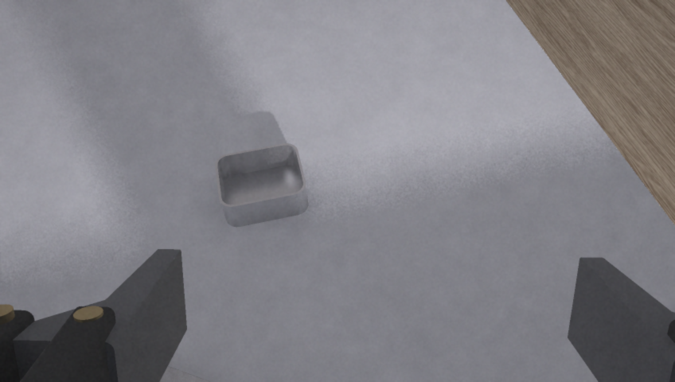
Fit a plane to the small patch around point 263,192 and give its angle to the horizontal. 0 deg
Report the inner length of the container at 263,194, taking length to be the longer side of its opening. 8 cm
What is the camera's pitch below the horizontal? 52 deg
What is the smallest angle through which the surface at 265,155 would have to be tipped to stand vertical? 0 deg
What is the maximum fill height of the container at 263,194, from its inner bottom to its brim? 3 cm
